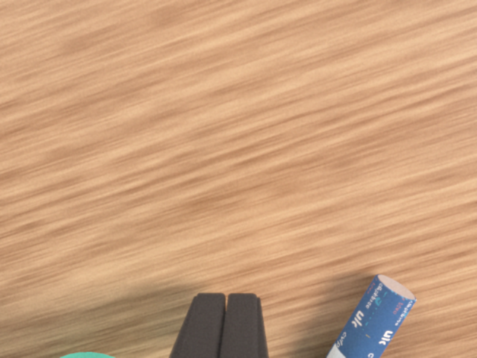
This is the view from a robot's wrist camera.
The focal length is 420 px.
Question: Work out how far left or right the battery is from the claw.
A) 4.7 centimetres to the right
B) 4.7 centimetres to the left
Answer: A

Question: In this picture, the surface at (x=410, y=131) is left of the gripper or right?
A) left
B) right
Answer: B

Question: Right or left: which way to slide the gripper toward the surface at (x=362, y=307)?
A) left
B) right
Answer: B

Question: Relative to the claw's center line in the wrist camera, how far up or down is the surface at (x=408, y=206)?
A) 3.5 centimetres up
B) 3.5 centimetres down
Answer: A

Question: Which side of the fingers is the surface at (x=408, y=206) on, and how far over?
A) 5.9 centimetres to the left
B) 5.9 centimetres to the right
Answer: B

